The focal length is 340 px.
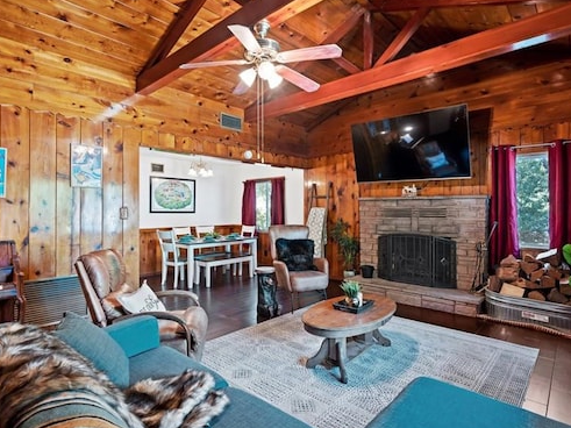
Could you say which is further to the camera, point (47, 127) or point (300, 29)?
point (300, 29)

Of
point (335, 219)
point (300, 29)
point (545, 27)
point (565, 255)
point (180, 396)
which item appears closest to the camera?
point (180, 396)

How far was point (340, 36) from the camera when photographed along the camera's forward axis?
4277 mm

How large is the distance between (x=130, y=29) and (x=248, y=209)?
544 centimetres

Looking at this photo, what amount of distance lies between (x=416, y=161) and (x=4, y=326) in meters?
4.76

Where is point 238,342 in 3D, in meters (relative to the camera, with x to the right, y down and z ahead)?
(-0.46, 1.25, 3.28)

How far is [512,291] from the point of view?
4007mm

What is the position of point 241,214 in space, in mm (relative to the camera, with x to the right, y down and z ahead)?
(-1184, 8, 8850)

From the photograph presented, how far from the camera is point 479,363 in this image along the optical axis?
290 centimetres

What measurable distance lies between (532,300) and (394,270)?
5.86ft

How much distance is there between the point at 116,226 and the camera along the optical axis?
13.0ft

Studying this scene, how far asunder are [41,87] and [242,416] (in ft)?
12.1

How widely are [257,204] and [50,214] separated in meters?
5.24

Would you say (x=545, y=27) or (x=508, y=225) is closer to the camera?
(x=545, y=27)

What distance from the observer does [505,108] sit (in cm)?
451

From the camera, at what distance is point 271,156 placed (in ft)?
19.0

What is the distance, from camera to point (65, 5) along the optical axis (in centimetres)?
295

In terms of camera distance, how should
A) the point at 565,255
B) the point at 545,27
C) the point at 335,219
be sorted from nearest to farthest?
the point at 545,27 < the point at 565,255 < the point at 335,219

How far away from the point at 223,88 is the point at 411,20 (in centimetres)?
251

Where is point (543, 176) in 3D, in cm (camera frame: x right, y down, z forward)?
(326, -48, 439)

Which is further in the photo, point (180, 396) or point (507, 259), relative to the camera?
point (507, 259)

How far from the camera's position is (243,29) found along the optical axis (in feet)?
7.09

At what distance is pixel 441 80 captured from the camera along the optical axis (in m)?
4.94
